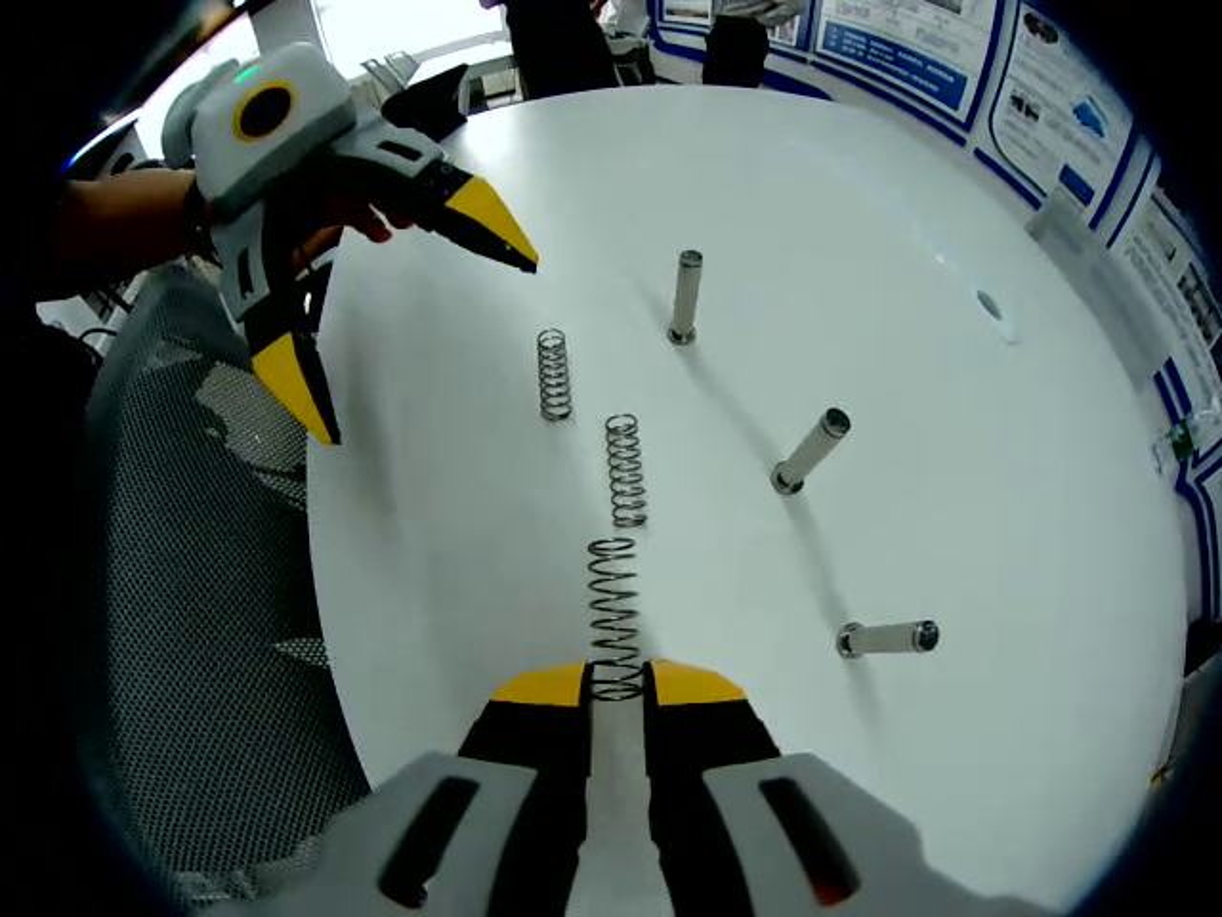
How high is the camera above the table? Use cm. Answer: 17.2
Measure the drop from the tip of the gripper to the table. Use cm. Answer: 3.2
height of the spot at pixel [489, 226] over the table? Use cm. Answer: 9.3
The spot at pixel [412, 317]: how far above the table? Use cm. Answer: 0.0
